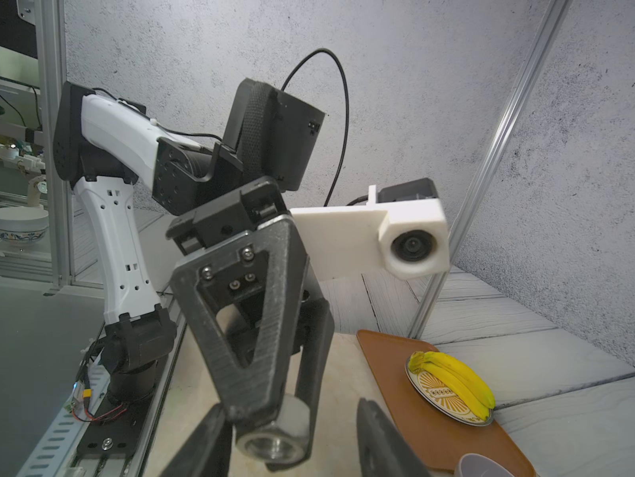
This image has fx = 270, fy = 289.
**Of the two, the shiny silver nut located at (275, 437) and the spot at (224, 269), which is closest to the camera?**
The shiny silver nut located at (275, 437).

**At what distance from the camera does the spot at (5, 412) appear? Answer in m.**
About 0.310 m.

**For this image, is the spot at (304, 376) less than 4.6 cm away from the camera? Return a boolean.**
False

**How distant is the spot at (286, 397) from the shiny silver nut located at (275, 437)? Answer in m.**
About 0.012 m.

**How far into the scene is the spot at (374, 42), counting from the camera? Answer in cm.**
About 60.9 cm.

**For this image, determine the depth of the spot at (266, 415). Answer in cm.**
About 7.8 cm.

